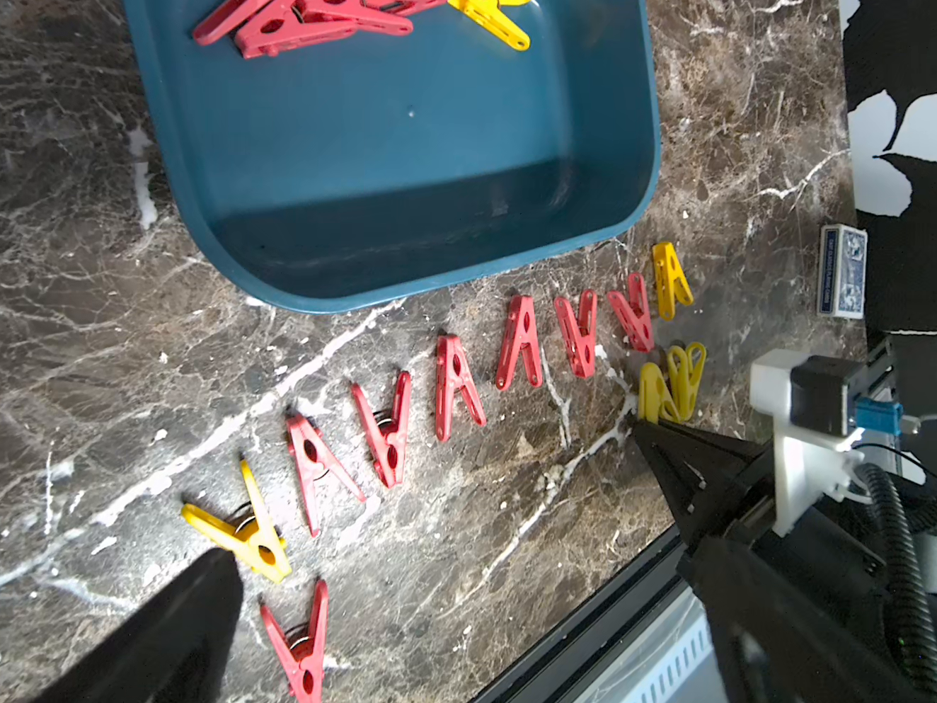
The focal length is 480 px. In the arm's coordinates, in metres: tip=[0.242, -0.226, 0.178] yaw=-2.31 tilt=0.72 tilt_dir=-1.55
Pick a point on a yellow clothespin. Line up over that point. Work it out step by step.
Yellow clothespin: pixel (253, 539)
Going straight down, the gripper lands at: (287, 406)
Offset right in the image: about -0.017 m
Offset up in the image: about -0.052 m
Image right, in the arm's axes = (cos(yaw), sin(yaw)) = (cos(-2.31), sin(-2.31)) = (-0.674, -0.739)
Image up, in the arm's axes = (-sin(yaw), cos(yaw)) = (0.739, -0.674)
Move = offset right * image right + offset up * image up = -0.017 * (-0.674, -0.739) + (-0.052) * (0.739, -0.674) = (-0.027, 0.048) m
Target = tip + move = (0.242, -0.226) + (-0.027, 0.048) = (0.215, -0.178) m
Distance to move = sqrt((-0.027)^2 + 0.048^2) = 0.055 m
Lined up already (within 0.02 m)? 0.055 >= 0.02, so no
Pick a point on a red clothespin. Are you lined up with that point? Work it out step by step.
Red clothespin: pixel (304, 657)
Going straight down, the gripper lands at: (287, 406)
Offset right in the image: about 0.005 m
Offset up in the image: about -0.111 m
Image right, in the arm's axes = (cos(yaw), sin(yaw)) = (cos(-2.31), sin(-2.31)) = (-0.674, -0.739)
Image up, in the arm's axes = (-sin(yaw), cos(yaw)) = (0.739, -0.674)
Move = offset right * image right + offset up * image up = 0.005 * (-0.674, -0.739) + (-0.111) * (0.739, -0.674) = (-0.085, 0.071) m
Target = tip + move = (0.242, -0.226) + (-0.085, 0.071) = (0.157, -0.155) m
Distance to move = sqrt((-0.085)^2 + 0.071^2) = 0.111 m
Lined up (within 0.02 m)? 0.111 >= 0.02, so no
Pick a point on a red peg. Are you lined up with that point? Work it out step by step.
Red peg: pixel (456, 376)
Going straight down, the gripper lands at: (287, 406)
Offset right in the image: about 0.088 m
Offset up in the image: about 0.009 m
Image right, in the arm's axes = (cos(yaw), sin(yaw)) = (cos(-2.31), sin(-2.31)) = (-0.674, -0.739)
Image up, in the arm's axes = (-sin(yaw), cos(yaw)) = (0.739, -0.674)
Move = offset right * image right + offset up * image up = 0.088 * (-0.674, -0.739) + 0.009 * (0.739, -0.674) = (-0.053, -0.071) m
Target = tip + move = (0.242, -0.226) + (-0.053, -0.071) = (0.189, -0.297) m
Distance to move = sqrt((-0.053)^2 + (-0.071)^2) = 0.089 m
Lined up (within 0.02 m)? 0.089 >= 0.02, so no
